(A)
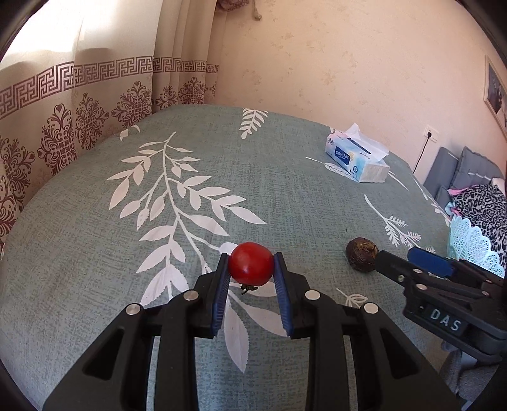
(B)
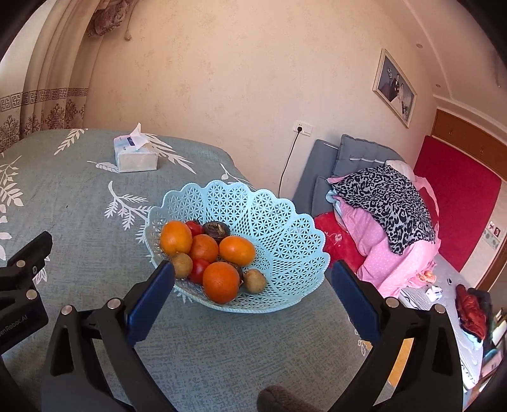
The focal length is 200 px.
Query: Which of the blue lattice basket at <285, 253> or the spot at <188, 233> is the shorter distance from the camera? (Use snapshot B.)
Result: the spot at <188, 233>
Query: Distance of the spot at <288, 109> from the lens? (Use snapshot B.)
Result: 49.8 inches
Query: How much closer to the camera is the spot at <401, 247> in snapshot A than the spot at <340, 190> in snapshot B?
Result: 44.5 inches
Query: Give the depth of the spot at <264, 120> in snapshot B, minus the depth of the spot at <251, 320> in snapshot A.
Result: 44.2 inches
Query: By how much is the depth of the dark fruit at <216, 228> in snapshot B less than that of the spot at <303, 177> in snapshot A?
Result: 1.5 inches
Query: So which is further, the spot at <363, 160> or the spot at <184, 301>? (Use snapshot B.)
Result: the spot at <363, 160>
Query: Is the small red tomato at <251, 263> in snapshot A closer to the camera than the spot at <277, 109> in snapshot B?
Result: yes
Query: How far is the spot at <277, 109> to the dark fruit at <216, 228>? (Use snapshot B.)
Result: 48.8 inches
